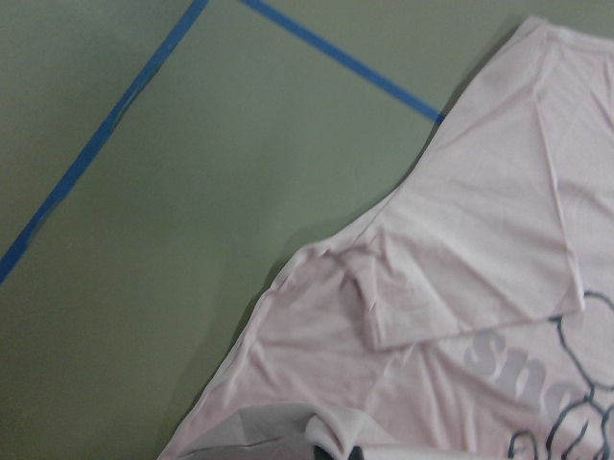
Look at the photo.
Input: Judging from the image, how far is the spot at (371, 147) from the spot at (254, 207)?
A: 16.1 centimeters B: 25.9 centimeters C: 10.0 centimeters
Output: C
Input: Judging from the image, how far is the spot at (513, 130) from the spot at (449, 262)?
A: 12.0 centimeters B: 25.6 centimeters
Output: A
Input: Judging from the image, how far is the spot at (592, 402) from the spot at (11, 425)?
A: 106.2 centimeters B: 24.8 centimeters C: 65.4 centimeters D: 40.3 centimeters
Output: D
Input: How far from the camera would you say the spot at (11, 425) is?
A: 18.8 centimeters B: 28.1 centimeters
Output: B
